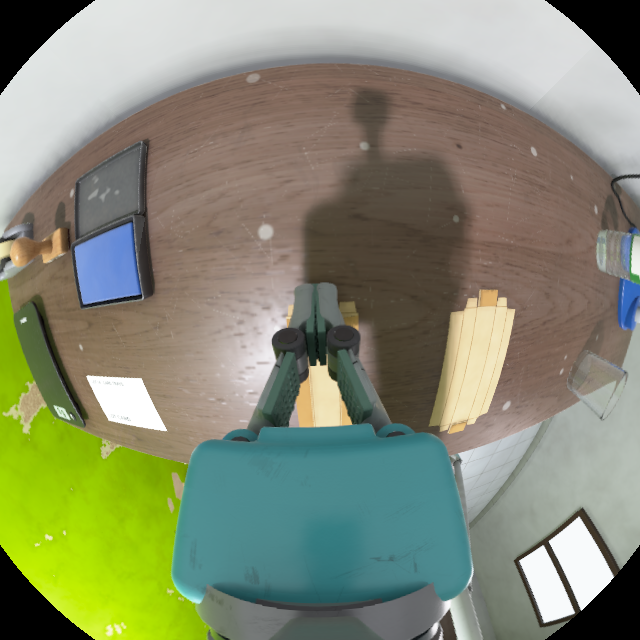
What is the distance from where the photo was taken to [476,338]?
185 millimetres

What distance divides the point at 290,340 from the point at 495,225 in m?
0.196

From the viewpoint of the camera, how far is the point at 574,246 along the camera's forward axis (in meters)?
0.152

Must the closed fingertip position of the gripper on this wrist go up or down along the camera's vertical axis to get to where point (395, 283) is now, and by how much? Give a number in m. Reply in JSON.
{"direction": "up", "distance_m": 0.024}

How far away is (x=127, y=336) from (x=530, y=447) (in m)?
2.903

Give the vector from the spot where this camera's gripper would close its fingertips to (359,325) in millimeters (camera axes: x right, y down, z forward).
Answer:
(33, 8, 45)

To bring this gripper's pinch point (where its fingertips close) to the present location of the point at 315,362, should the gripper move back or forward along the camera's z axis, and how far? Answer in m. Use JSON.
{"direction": "back", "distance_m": 0.018}

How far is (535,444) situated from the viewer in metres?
1.373

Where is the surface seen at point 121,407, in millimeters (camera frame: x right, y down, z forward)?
(-259, 114, 215)

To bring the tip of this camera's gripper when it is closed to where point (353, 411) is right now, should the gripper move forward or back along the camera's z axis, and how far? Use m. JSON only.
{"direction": "back", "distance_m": 0.052}

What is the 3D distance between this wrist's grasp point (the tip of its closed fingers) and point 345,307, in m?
0.045

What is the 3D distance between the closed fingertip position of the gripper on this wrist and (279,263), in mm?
54

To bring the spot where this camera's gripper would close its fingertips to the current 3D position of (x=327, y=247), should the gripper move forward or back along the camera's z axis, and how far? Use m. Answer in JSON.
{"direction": "forward", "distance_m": 0.026}

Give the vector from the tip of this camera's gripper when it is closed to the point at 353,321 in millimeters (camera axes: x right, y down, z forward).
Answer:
(28, 5, 42)

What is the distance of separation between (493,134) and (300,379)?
0.851ft

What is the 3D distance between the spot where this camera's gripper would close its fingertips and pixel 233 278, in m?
0.076

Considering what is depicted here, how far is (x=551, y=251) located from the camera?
15.7 centimetres

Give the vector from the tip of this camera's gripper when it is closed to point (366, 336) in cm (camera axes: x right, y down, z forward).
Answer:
(3.9, 1.7, 4.8)

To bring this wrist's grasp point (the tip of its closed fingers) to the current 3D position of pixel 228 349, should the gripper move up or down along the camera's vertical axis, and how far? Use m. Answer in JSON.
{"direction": "down", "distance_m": 0.029}

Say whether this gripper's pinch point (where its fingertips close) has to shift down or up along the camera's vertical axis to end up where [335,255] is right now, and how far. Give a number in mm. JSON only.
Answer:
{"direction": "up", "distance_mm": 42}
